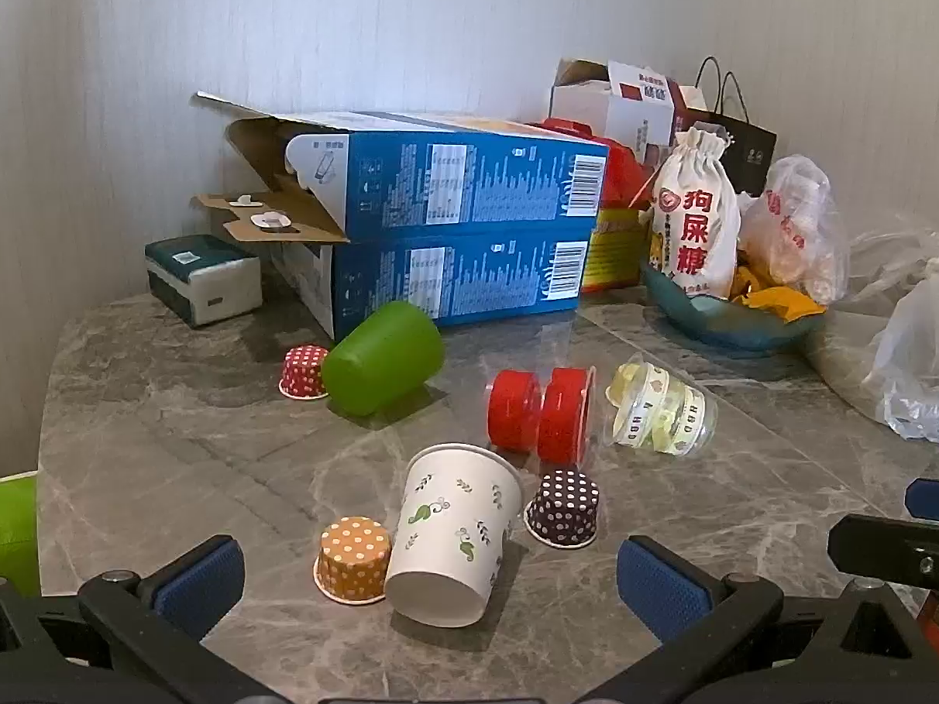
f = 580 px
Operator: does moving the green cup at pixel (x=392, y=353) to the white paper cup at pixel (x=461, y=493) mean bringing it closer to the camera or farther from the camera?
[A] closer
[B] farther
Robot: A
Operator: For the green cup at pixel (x=392, y=353) to reach the white paper cup at pixel (x=461, y=493), which vertical direction in the image does it need to move?
[A] down
[B] up
Robot: A
Operator: Does the green cup at pixel (x=392, y=353) stay within the width that fits between gripper fingers opened to 30 millimetres?
[A] No
[B] Yes
Robot: A
Operator: Is the gripper opening of 80 millimetres wide enough to fit around the white paper cup at pixel (x=461, y=493)?
[A] No
[B] Yes
Robot: B
